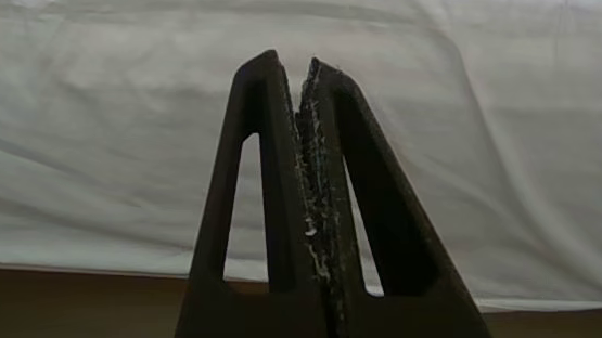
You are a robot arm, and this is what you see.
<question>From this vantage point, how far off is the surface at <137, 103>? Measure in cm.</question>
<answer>40.5 cm</answer>
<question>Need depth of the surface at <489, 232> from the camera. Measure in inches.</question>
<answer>17.7 in</answer>
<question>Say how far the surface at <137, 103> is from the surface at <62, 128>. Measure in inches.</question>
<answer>2.1 in</answer>
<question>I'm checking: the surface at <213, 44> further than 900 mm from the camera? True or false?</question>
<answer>False</answer>
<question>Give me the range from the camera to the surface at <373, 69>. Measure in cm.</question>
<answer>38.5 cm</answer>
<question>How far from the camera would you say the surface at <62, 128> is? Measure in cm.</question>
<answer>42.0 cm</answer>
